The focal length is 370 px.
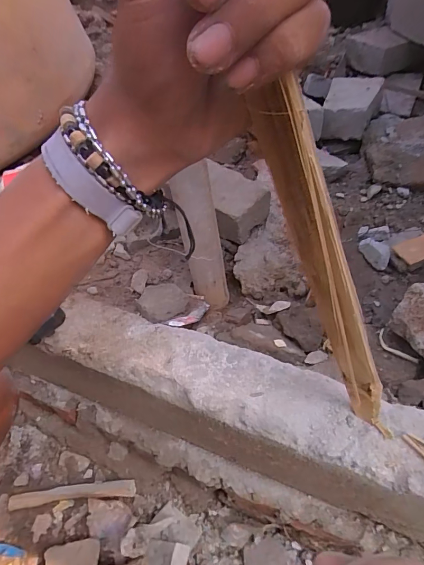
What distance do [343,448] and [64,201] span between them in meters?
0.284

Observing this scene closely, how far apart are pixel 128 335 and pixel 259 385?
14.8 centimetres

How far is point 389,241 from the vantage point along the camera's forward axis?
2.057ft

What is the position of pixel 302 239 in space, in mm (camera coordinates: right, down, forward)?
(53, -25, 218)

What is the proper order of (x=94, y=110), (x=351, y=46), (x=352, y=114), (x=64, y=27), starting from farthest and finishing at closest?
1. (x=351, y=46)
2. (x=64, y=27)
3. (x=352, y=114)
4. (x=94, y=110)

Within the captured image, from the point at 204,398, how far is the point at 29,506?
408 millimetres

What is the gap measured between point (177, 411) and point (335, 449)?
162 mm

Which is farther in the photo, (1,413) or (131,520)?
(131,520)

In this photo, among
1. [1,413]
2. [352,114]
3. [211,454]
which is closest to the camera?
[1,413]

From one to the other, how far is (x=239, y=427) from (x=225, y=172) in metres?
0.507

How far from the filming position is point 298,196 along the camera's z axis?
19.7 cm

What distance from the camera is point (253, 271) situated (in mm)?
659

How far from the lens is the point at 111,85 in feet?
0.515

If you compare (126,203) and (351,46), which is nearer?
(126,203)

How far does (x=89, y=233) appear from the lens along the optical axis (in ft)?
0.643

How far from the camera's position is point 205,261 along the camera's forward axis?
60.4 cm

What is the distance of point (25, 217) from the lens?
0.188 m

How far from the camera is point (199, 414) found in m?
0.366

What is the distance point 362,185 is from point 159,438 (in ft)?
2.050

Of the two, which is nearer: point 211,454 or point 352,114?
point 211,454

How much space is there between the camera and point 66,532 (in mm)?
540

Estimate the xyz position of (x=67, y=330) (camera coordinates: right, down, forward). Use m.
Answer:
(-0.159, 0.053, 0.410)

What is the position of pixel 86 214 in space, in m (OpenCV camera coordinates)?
(-0.063, -0.034, 0.190)
